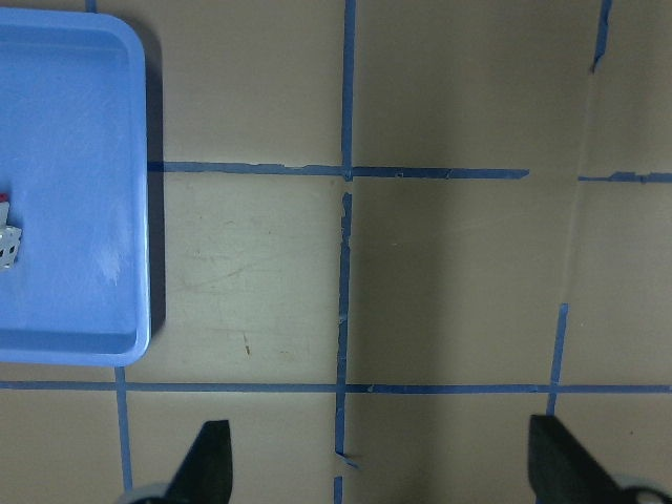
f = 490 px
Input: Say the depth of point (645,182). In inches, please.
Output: Close to 19.7 in.
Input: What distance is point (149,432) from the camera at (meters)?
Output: It's 0.544 m away.
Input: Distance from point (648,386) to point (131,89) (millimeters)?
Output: Straight line: 628 mm.
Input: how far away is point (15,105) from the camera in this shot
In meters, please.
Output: 0.462 m from the camera.
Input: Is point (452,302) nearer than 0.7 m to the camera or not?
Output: yes
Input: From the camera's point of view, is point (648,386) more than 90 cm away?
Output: no
